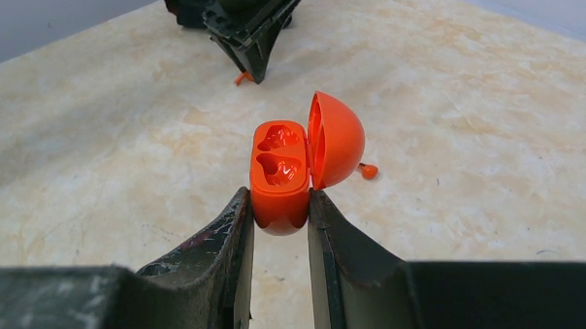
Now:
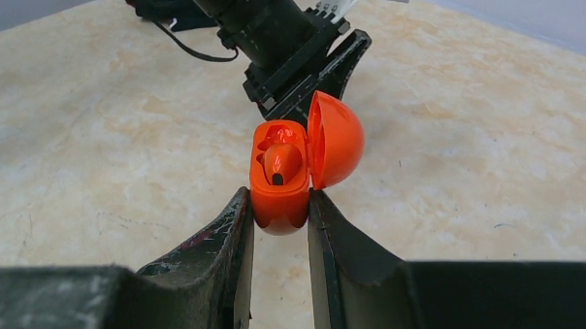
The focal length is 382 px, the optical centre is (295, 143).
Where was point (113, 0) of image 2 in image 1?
[156, 8]
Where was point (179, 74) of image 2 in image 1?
[219, 84]
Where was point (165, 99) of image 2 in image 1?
[205, 110]
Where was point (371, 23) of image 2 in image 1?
[410, 29]
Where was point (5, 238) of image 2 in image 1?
[60, 246]
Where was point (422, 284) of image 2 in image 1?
on the gripper
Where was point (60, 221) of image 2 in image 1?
[108, 232]
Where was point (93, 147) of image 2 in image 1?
[138, 158]
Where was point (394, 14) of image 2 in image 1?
[435, 18]
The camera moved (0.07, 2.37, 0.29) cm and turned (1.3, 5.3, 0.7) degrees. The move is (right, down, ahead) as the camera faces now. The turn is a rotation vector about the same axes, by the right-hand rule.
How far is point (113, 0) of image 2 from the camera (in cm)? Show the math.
Same point in image 1: (156, 8)
Lens distortion: small
Corrected for the turn = (156, 8) rotated by (-1.3, -5.3, -0.7) degrees = (114, 15)
Parallax in y = 15 - 0 = 15 px
Pixels from centre = 15 - 143 = -128 px
Depth = (focal length × move down - pixels from centre × move ahead) / parallax = (382 × 2.37 - (-128) × 0.29) / 15 = (905.34 - (-37.12)) / 15 = 942.46 / 15 = 62.8 cm
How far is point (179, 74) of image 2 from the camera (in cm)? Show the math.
Same point in image 1: (219, 84)
Lens distortion: small
Corrected for the turn = (219, 84) rotated by (-1.3, -5.3, -0.7) degrees = (181, 93)
Parallax in y = 93 - 74 = 19 px
Pixels from centre = 93 - 143 = -50 px
Depth = (focal length × move down - pixels from centre × move ahead) / parallax = (382 × 2.37 - (-50) × 0.29) / 19 = (905.34 - (-14.5)) / 19 = 919.84 / 19 = 48.4 cm
